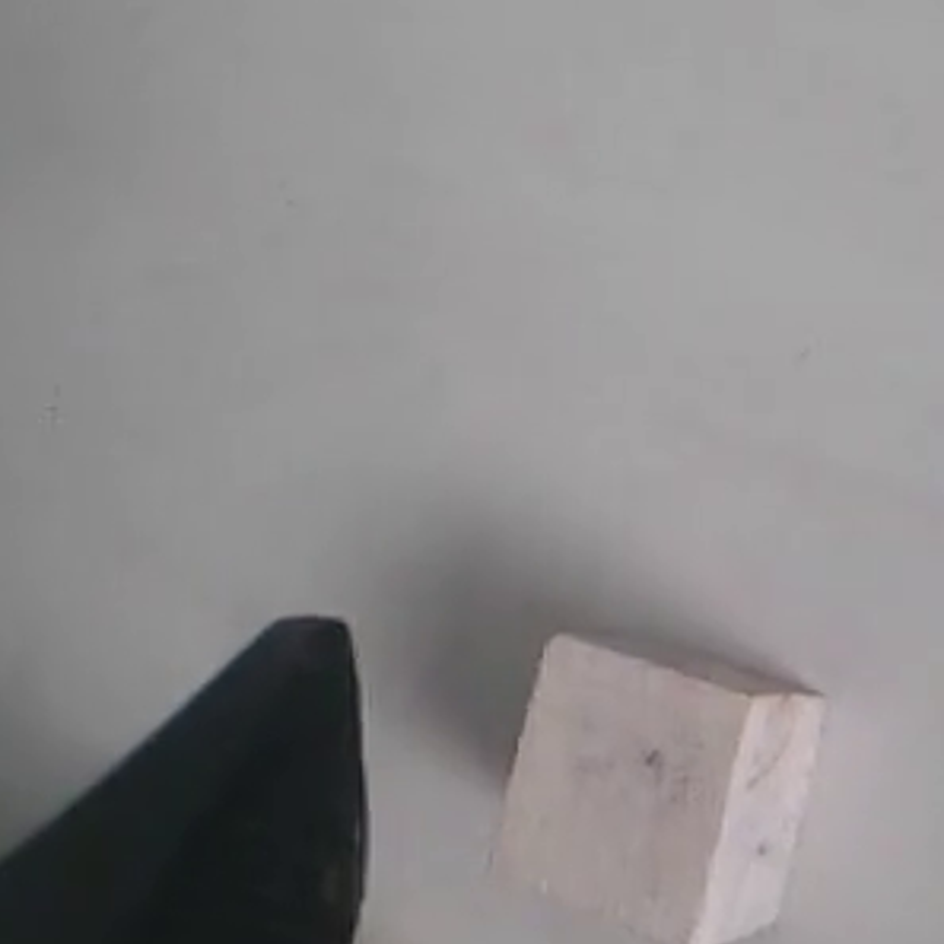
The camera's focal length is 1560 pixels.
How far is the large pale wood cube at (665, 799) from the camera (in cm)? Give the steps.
Physical span ~ 5.1 cm
Edge pixels: (517, 764), (795, 831)
Apparent span = sqrt((795 - 517)**2 + (831 - 764)**2) = 286 px
Depth = focal length * physical span / apparent span = 1560 * 5.1 / 286 = 27.8 cm
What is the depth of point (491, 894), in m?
0.303
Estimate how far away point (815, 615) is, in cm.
29.1
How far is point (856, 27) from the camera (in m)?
0.320
